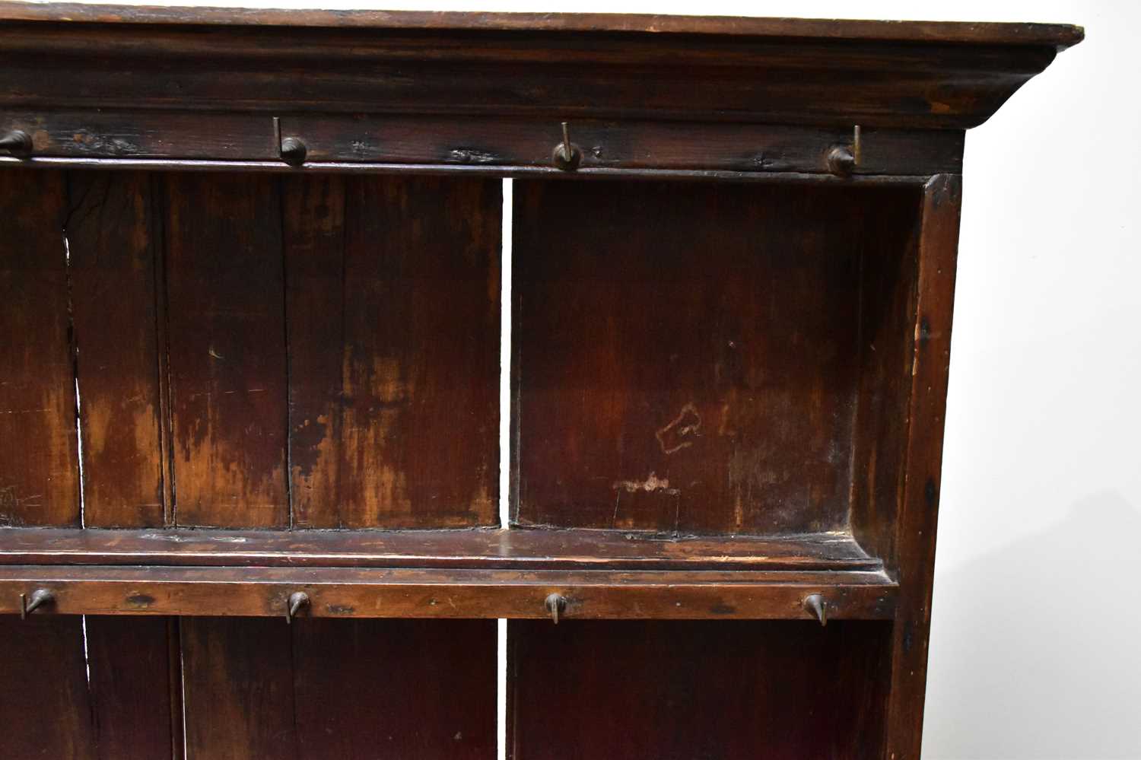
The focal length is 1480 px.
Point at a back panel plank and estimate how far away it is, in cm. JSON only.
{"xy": [696, 689], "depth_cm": 111.4}
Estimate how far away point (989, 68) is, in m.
0.908
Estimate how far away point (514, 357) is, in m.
1.055
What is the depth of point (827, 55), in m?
0.902
